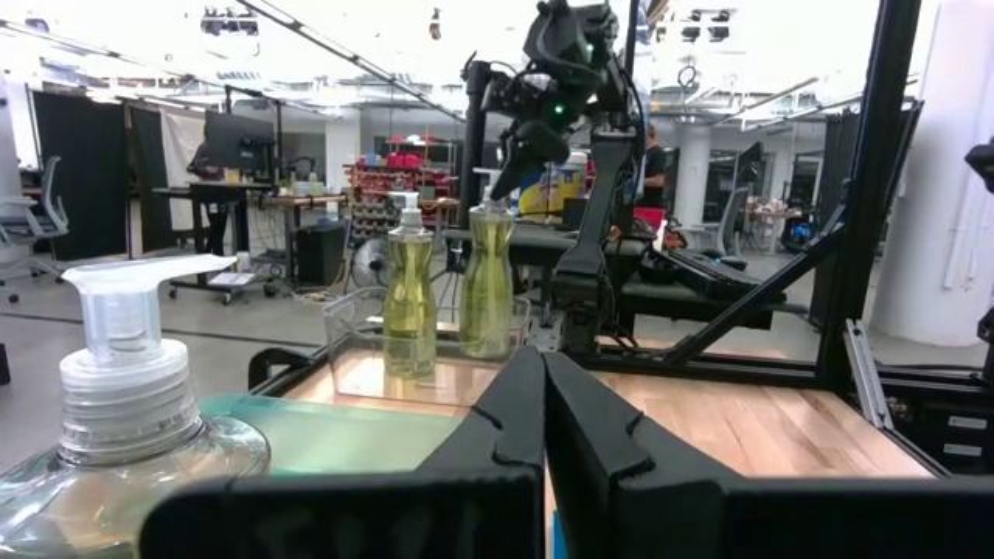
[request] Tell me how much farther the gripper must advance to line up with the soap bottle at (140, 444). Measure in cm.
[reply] 0.9 centimeters
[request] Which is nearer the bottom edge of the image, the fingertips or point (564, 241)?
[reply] the fingertips
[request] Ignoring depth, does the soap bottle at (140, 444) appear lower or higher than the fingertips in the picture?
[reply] lower
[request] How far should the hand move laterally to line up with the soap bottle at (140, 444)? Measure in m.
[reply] left by 0.103 meters
